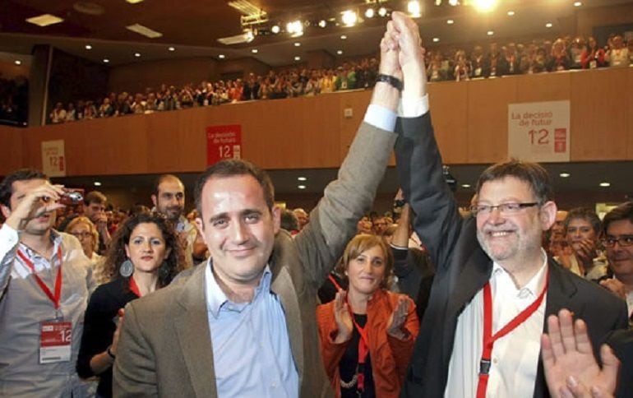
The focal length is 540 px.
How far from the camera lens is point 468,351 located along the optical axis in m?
1.73

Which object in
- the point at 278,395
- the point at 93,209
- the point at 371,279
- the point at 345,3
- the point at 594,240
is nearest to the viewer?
the point at 278,395

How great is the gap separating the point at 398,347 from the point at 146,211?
1.46 m

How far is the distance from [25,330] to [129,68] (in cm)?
1445

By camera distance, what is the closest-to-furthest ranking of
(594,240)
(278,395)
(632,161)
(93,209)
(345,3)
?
(278,395) < (594,240) < (93,209) < (632,161) < (345,3)

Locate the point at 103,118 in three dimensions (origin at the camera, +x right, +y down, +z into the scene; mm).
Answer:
(-4827, -1832, 12234)

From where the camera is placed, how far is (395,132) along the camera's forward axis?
1687mm

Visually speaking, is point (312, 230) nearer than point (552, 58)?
Yes

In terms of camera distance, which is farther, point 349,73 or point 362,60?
point 362,60

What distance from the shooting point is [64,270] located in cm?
259

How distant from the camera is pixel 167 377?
4.44 feet

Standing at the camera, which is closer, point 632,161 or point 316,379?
point 316,379

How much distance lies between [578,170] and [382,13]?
416 cm

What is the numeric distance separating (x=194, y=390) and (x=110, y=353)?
3.21ft

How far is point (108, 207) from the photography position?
471 inches

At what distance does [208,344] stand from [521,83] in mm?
8296

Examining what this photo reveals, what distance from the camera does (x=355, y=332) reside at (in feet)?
8.46

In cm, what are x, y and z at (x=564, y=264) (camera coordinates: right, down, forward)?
(161, 43, 352)

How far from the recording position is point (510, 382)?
1.64 metres

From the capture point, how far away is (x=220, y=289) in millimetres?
1491

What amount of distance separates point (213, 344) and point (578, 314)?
1.08 meters

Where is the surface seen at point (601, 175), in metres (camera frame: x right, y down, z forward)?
(4.72, -0.39, 8.96)

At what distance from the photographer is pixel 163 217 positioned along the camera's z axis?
9.11 feet
